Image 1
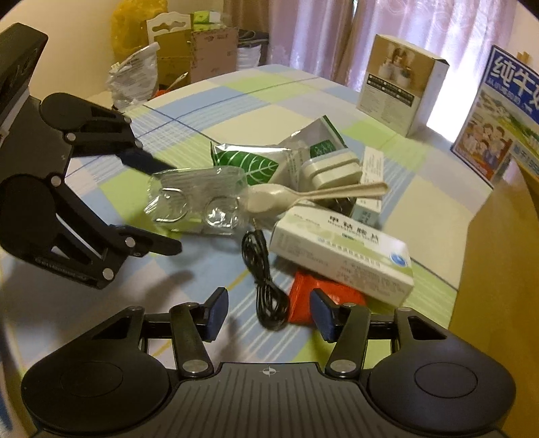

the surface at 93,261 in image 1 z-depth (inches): 4.6
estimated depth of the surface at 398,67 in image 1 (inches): 13.6
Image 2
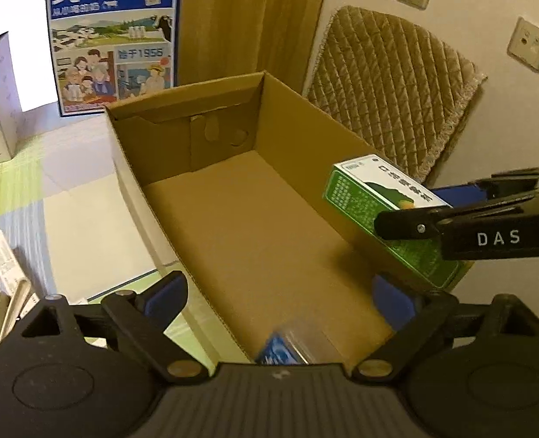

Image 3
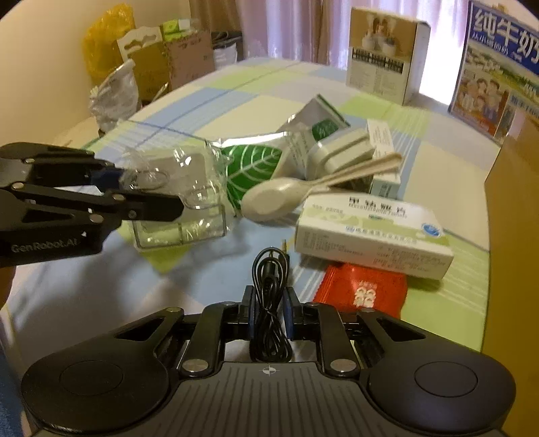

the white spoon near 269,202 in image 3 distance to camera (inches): 8.1
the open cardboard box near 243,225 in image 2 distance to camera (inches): 15.2
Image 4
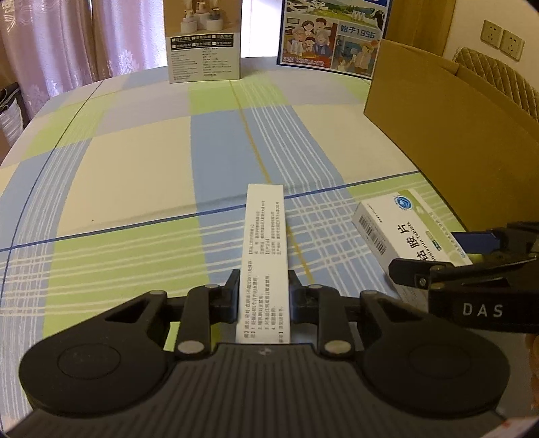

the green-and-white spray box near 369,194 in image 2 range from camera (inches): 8.1
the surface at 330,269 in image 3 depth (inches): 7.0
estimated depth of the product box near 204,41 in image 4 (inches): 13.3
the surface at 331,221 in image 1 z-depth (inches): 8.7
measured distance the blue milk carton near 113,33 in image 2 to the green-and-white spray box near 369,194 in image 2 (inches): 18.0
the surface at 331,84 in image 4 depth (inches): 16.6
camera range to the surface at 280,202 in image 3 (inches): 8.0
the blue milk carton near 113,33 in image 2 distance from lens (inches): 15.9
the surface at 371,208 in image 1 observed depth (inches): 8.8
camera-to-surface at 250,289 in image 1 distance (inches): 8.0
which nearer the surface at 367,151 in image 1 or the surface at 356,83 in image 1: surface at 367,151 in image 1
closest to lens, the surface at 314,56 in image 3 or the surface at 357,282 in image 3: surface at 357,282 in image 3
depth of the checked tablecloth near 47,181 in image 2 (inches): 14.9
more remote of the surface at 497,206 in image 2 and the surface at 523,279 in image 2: surface at 523,279 in image 2
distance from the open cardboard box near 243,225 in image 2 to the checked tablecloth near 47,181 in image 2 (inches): 11.3
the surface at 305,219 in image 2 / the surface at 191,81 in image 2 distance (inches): 19.5
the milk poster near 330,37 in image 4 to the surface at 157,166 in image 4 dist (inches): 17.2
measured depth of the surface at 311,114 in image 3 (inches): 10.4
